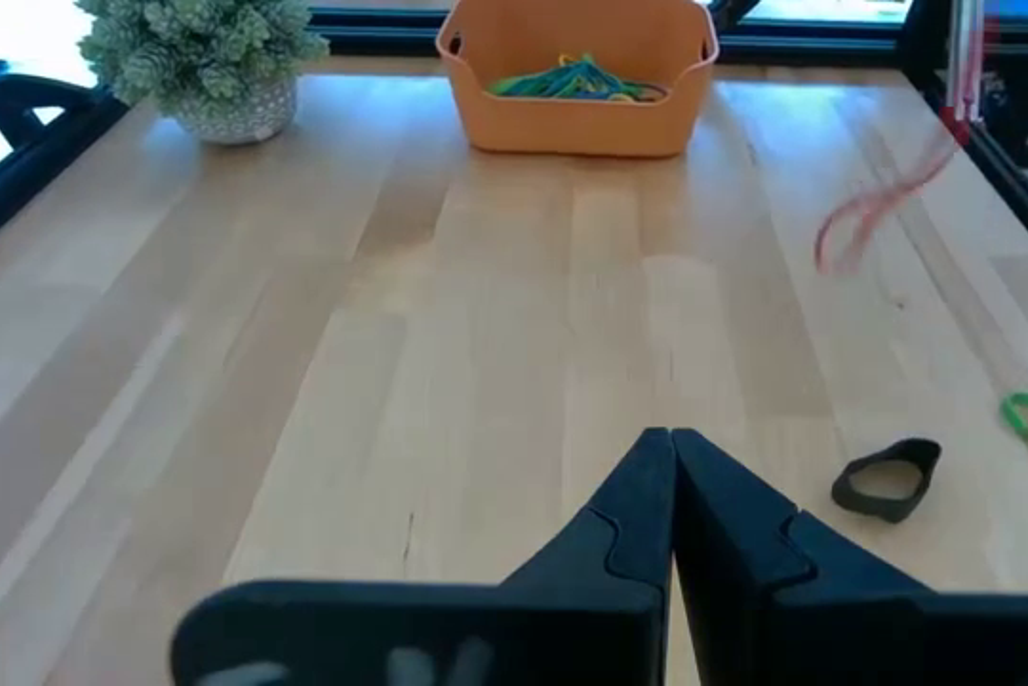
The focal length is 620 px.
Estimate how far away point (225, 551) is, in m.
0.263
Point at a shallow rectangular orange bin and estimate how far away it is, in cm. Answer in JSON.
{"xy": [505, 37], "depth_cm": 53.9}
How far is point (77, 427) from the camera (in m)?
0.303
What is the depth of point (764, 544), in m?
0.066
